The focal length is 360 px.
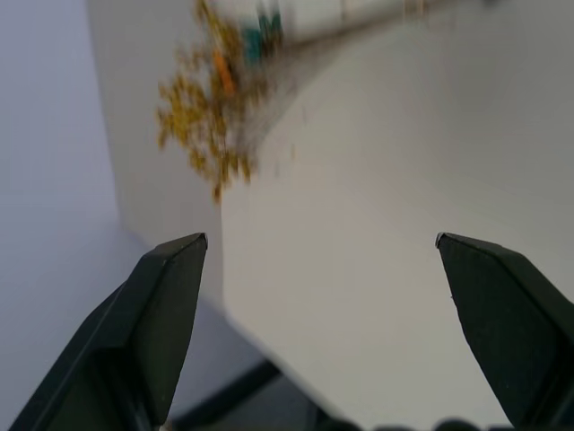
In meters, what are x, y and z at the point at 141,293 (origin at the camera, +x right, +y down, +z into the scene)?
(-0.028, 0.014, 0.067)

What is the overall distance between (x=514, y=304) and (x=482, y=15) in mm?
175

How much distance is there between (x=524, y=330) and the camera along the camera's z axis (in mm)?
69

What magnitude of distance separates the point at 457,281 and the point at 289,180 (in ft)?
0.731

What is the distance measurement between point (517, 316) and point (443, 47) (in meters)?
0.178

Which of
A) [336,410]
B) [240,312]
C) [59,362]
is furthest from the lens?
[240,312]

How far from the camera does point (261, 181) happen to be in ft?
1.103

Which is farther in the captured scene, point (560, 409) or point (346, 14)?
point (346, 14)

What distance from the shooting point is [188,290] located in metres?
0.088

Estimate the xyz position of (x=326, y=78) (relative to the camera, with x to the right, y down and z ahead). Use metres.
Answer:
(0.029, -0.102, 0.259)

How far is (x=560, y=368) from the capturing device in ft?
0.207

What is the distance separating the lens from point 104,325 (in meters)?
0.061

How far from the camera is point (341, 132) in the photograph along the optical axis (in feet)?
0.851

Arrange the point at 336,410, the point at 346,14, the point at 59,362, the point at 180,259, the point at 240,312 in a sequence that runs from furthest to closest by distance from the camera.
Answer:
the point at 240,312 > the point at 336,410 > the point at 346,14 > the point at 180,259 > the point at 59,362

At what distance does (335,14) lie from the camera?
244mm

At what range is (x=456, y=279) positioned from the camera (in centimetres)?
9.7

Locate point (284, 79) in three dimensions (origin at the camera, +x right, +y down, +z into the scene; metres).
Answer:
(-0.002, -0.113, 0.288)

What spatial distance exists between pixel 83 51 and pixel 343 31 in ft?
1.728

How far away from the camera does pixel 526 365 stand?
6.8 cm

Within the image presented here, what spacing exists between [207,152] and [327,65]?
0.180m

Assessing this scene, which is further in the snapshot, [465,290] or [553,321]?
[465,290]

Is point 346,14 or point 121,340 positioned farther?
point 346,14
